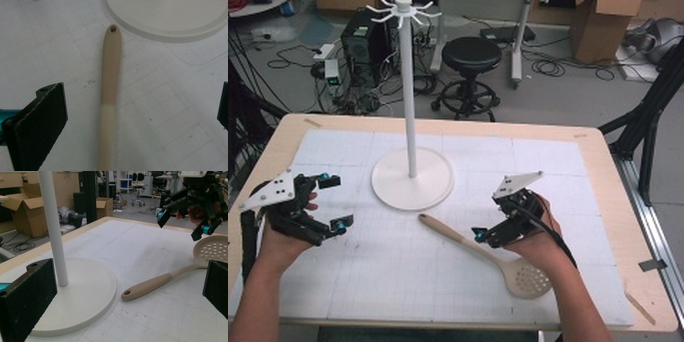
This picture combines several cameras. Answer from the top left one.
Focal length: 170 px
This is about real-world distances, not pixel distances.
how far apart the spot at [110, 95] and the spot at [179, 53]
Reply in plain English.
The distance of the spot at [110, 95] from the spot at [179, 53] is about 4.2 inches.
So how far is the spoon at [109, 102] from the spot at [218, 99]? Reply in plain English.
The straight-line distance between the spoon at [109, 102] and the spot at [218, 99] is 4.8 inches.
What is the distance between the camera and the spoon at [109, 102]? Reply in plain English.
In camera coordinates, the spoon at [109, 102] has a depth of 7.3 inches.
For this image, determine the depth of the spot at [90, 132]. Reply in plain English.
In this image, the depth of the spot at [90, 132] is roughly 7.0 inches.
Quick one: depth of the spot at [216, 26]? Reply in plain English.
The camera is separated from the spot at [216, 26] by 8.6 inches.
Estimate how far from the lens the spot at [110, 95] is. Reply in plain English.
The scene depth at the spot at [110, 95] is 7.3 inches.
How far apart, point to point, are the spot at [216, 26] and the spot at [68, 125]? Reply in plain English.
From the spot at [216, 26] to the spot at [68, 125] it is 8.8 inches.
